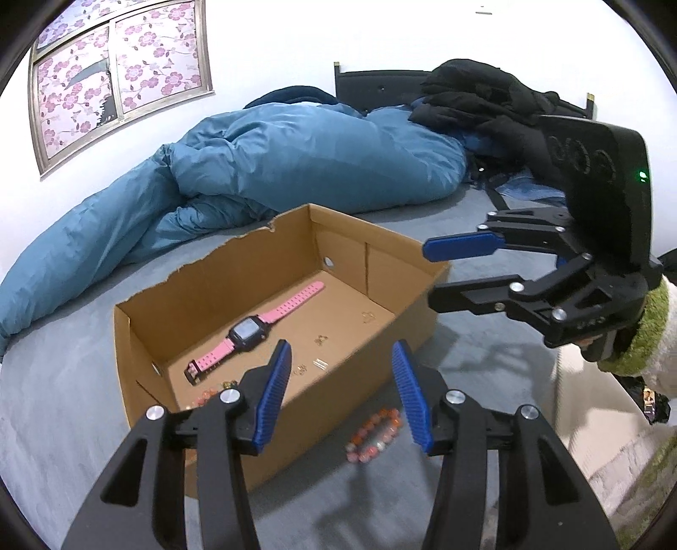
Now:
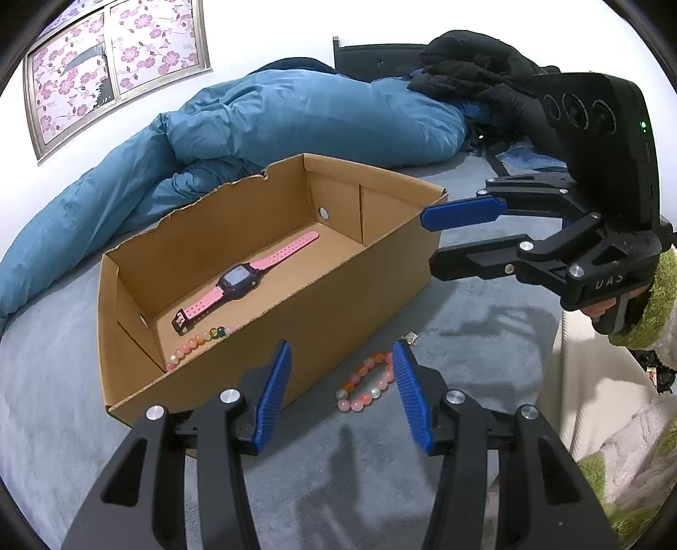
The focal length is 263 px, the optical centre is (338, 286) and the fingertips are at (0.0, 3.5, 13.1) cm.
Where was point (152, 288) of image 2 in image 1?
[163, 337]
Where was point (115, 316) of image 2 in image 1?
[135, 377]
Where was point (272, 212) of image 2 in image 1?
[279, 263]
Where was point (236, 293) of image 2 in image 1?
[246, 346]
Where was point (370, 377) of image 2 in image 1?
[376, 431]
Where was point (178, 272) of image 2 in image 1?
[188, 322]
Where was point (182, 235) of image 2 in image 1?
[191, 288]
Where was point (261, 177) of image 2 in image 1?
[268, 230]
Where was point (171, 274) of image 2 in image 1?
[182, 325]
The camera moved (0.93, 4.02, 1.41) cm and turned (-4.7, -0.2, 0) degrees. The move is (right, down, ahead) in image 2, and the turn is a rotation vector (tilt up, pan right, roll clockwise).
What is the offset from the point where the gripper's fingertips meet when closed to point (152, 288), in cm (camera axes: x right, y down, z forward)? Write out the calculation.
Match in image 1: (163, 337)
Lens distortion: too large to triangulate
Depth by eye ≈ 26.4 cm
Right of the camera ≈ -22.9 cm
Down from the camera ≈ 0.3 cm
Offset = (right, down, depth) - fingertips = (-22.9, 0.3, 26.4) - (0.0, 3.5, 13.1) = (-22.9, -3.2, 13.3) cm
Would the fingertips close on that exact spot? no
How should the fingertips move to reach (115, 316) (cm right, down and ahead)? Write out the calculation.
Match in image 1: (135, 377)
Lens distortion: too large to triangulate
Depth by eye ≈ 15.6 cm
Right of the camera ≈ -18.3 cm
Down from the camera ≈ 2.5 cm
Offset = (right, down, depth) - fingertips = (-18.3, 2.5, 15.6) - (0.0, 3.5, 13.1) = (-18.3, -1.0, 2.5) cm
Would the fingertips close on that exact spot? no
